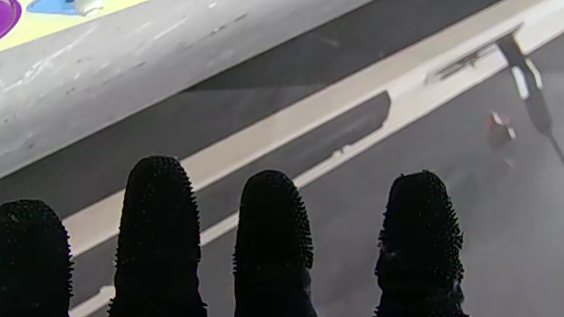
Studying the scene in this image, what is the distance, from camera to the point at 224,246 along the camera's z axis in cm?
58.7

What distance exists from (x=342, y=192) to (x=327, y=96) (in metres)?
0.130

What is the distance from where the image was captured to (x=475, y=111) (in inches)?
30.95

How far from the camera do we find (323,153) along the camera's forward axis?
660 mm

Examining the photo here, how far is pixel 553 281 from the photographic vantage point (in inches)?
31.77

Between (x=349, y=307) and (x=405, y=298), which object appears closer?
(x=405, y=298)

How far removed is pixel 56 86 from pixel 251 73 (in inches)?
11.85

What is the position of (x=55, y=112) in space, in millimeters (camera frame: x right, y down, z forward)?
(-185, -37, 408)

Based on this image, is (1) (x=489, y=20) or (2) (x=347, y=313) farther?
(1) (x=489, y=20)

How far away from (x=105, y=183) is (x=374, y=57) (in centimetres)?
40.7

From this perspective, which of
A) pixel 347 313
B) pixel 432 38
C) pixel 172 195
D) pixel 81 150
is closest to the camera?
pixel 172 195

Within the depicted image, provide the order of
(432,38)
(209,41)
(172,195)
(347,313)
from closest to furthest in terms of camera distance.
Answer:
(172,195) → (209,41) → (347,313) → (432,38)

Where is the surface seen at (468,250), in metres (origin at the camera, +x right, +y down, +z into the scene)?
(0.280, 0.138, 0.741)

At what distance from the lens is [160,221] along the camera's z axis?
0.105 meters

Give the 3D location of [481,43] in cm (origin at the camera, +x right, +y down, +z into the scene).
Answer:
(32.0, -18.3, 81.3)

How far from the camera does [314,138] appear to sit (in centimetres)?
65.6

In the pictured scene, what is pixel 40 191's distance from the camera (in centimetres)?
50.6

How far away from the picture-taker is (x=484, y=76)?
0.807 m

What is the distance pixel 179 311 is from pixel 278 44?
572mm

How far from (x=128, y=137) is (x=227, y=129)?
0.118m

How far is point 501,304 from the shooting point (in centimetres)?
75.3

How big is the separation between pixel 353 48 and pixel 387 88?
7.6cm
